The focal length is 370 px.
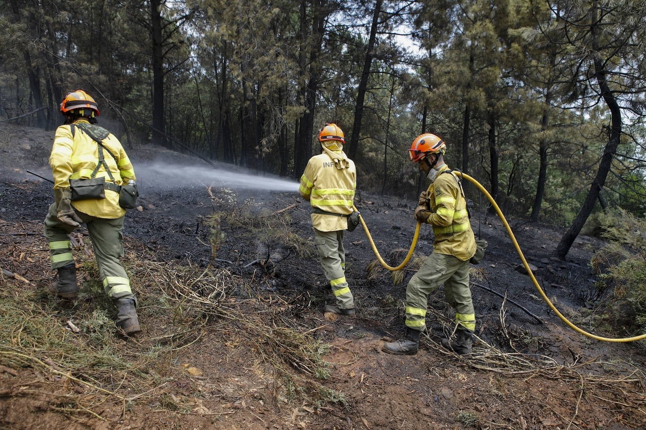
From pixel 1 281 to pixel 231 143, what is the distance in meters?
24.4

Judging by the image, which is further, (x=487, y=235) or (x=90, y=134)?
(x=487, y=235)

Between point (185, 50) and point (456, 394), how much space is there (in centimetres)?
1816

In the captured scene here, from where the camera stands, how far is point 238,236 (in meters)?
6.05

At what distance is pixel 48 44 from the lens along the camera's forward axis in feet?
42.7

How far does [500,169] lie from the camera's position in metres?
19.2

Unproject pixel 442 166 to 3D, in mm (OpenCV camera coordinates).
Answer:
(1138, -460, 3568)

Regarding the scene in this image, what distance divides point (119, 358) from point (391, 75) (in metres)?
12.1

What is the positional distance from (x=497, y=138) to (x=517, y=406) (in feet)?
50.1

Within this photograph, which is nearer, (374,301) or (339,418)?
(339,418)

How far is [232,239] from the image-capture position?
596 centimetres

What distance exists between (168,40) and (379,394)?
19.6 m

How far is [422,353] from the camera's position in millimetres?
3641

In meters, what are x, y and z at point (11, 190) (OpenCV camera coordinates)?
(-5.42, -0.43, 6.51)

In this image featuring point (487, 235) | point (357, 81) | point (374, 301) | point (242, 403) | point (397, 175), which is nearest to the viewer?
point (242, 403)

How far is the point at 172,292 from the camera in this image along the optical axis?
386 centimetres

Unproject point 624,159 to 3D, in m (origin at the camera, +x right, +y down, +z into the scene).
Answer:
(6.87, -1.26, 8.52)

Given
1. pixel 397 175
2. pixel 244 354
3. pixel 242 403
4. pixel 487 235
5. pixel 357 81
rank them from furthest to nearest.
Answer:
pixel 397 175
pixel 357 81
pixel 487 235
pixel 244 354
pixel 242 403

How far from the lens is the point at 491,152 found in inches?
592

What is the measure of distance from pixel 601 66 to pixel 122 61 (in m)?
19.6

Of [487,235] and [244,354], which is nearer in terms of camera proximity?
[244,354]

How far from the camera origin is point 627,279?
4688 millimetres

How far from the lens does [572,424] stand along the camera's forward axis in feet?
9.11
